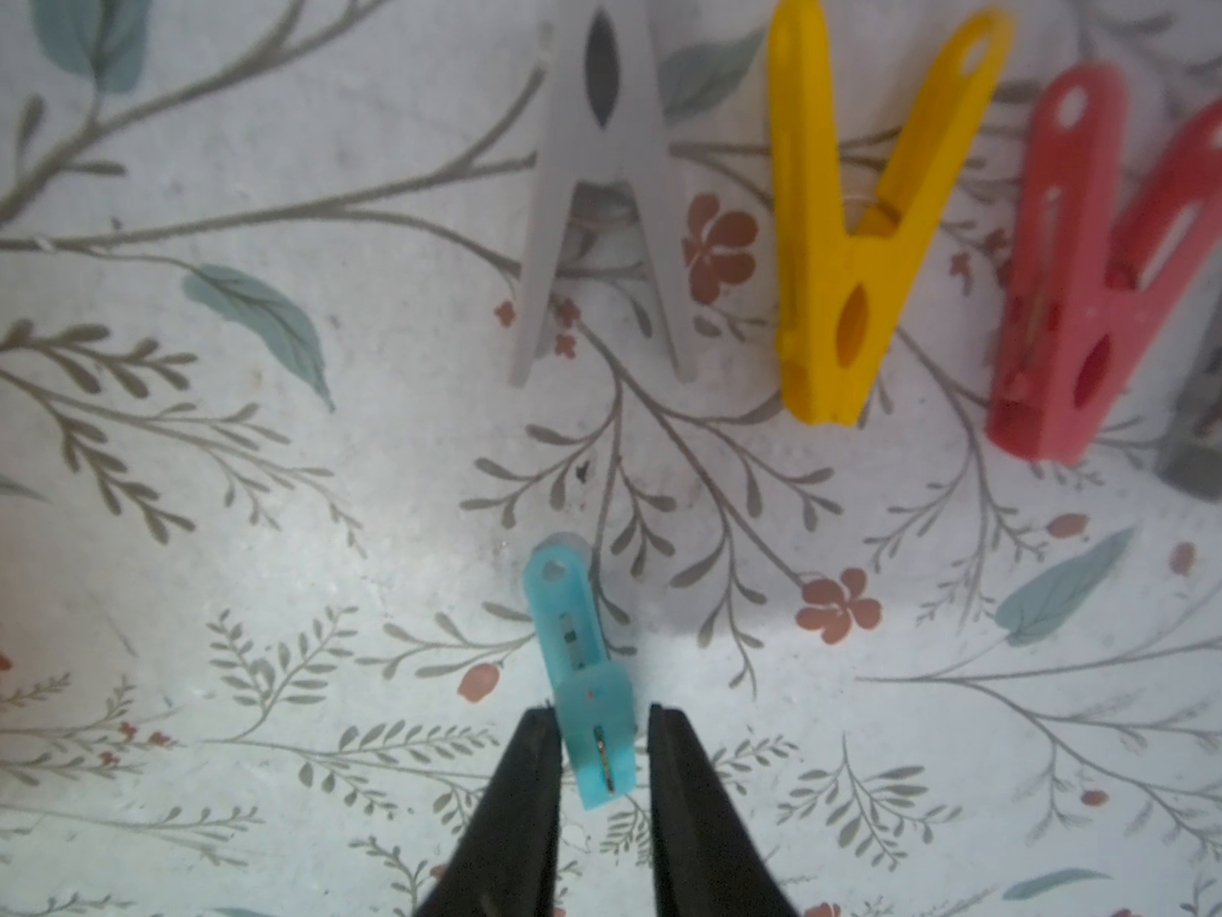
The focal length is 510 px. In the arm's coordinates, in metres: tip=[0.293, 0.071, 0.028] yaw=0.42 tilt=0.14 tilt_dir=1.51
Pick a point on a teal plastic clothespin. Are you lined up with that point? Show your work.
Teal plastic clothespin: pixel (590, 717)
Spot straight below the gripper: (604, 728)
Gap right in the picture ≈ -0.003 m
Gap up in the picture ≈ 0.003 m
Picture right, in the arm's axes = (cos(yaw), sin(yaw)) = (cos(0.42), sin(0.42)) = (0.913, 0.408)
Picture up, in the arm's axes = (-sin(yaw), cos(yaw)) = (-0.408, 0.913)
Move = gap right * picture right + gap up * picture up = -0.003 * (0.913, 0.408) + 0.003 * (-0.408, 0.913) = (-0.004, 0.002) m
New position = tip + move = (0.293, 0.071) + (-0.004, 0.002) = (0.289, 0.073) m
Length of the move = sqrt((-0.004)^2 + 0.002^2) = 0.004 m
Lined up (within 0.02 m)? 0.004 < 0.02, so yes
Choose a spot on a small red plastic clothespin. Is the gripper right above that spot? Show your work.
Small red plastic clothespin: pixel (1100, 275)
Spot straight below the gripper: (604, 728)
Gap right in the picture ≈ 0.075 m
Gap up in the picture ≈ 0.077 m
Picture right, in the arm's axes = (cos(yaw), sin(yaw)) = (cos(0.42), sin(0.42)) = (0.913, 0.408)
Picture up, in the arm's axes = (-sin(yaw), cos(yaw)) = (-0.408, 0.913)
Move = gap right * picture right + gap up * picture up = 0.075 * (0.913, 0.408) + 0.077 * (-0.408, 0.913) = (0.037, 0.101) m
New position = tip + move = (0.293, 0.071) + (0.037, 0.101) = (0.330, 0.172) m
Length of the move = sqrt(0.037^2 + 0.101^2) = 0.108 m
Lined up (within 0.02 m)? 0.108 >= 0.02, so no
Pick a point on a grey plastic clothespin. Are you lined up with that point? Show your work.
Grey plastic clothespin: pixel (606, 138)
Spot straight below the gripper: (604, 728)
Gap right in the picture ≈ 0.000 m
Gap up in the picture ≈ 0.093 m
Picture right, in the arm's axes = (cos(yaw), sin(yaw)) = (cos(0.42), sin(0.42)) = (0.913, 0.408)
Picture up, in the arm's axes = (-sin(yaw), cos(yaw)) = (-0.408, 0.913)
Move = gap right * picture right + gap up * picture up = 0.000 * (0.913, 0.408) + 0.093 * (-0.408, 0.913) = (-0.038, 0.085) m
New position = tip + move = (0.293, 0.071) + (-0.038, 0.085) = (0.255, 0.156) m
Length of the move = sqrt((-0.038)^2 + 0.085^2) = 0.093 m
Lined up (within 0.02 m)? 0.093 >= 0.02, so no
